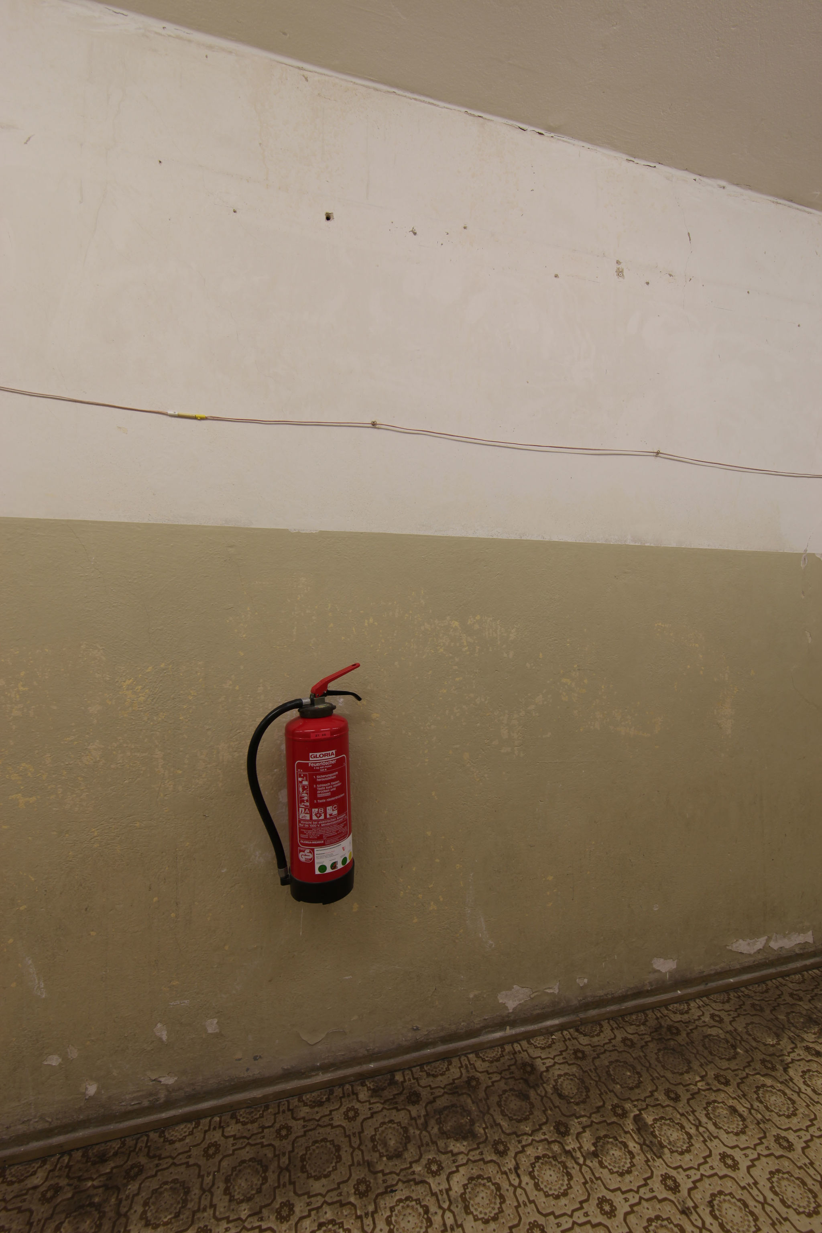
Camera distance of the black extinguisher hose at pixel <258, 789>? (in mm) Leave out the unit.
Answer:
1437
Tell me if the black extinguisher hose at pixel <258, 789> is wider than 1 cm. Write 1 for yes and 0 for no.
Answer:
1
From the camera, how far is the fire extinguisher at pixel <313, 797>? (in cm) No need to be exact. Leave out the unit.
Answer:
138
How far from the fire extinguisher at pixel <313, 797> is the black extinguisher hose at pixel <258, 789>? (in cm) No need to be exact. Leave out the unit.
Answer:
15
